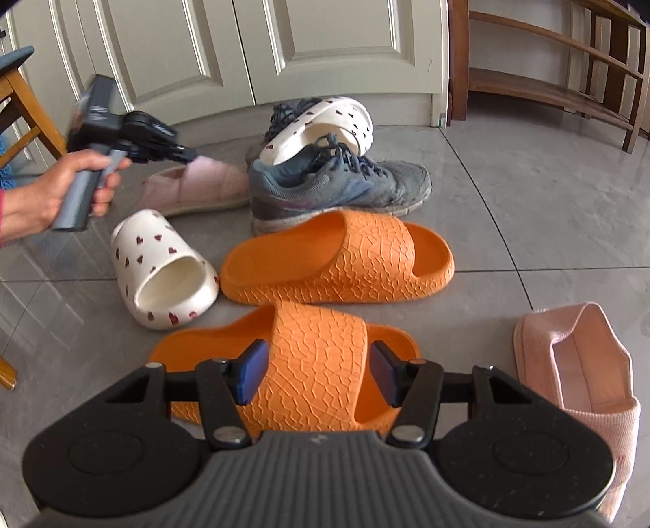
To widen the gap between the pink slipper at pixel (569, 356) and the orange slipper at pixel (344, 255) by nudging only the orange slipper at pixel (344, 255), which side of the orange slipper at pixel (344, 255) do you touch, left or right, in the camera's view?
Right
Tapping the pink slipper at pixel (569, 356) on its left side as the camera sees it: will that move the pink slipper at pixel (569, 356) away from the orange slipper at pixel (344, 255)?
Yes
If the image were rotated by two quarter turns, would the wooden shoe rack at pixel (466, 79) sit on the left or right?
Left
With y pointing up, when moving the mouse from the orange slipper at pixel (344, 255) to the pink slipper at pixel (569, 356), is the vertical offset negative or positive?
Negative
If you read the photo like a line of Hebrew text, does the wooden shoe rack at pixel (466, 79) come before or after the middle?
Before
